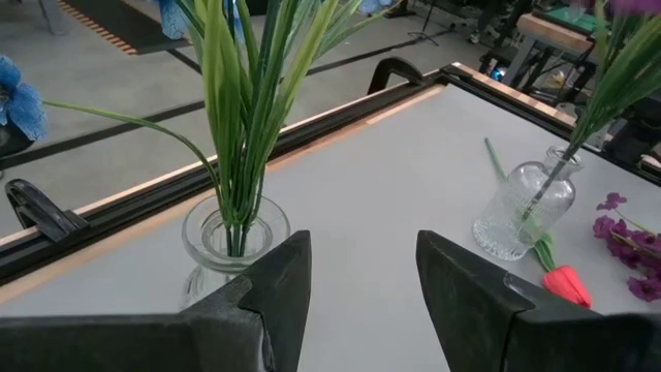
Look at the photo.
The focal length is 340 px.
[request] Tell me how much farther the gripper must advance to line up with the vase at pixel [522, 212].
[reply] The vase at pixel [522, 212] is 20.8 cm ahead.
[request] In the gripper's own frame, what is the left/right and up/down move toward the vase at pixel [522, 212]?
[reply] To line the gripper up with the vase at pixel [522, 212] in its own frame, it should move 17.7 cm right and 7.9 cm down.
